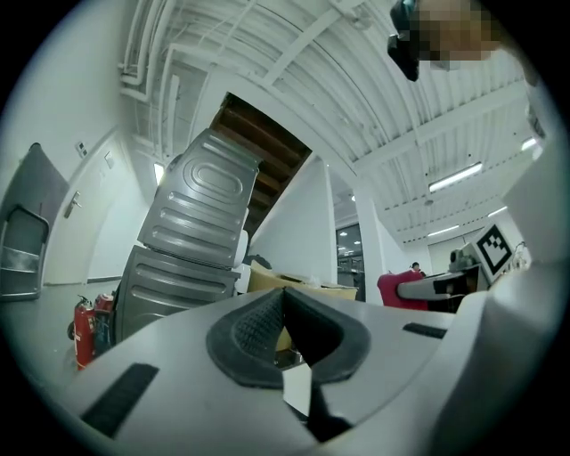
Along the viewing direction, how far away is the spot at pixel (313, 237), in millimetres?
1376
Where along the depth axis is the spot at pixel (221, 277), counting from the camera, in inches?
23.3
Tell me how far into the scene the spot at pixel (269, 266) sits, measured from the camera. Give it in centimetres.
149.7
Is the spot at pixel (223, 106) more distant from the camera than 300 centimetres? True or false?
False
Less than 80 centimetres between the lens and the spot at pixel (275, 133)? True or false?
False
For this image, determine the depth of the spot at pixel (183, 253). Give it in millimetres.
514
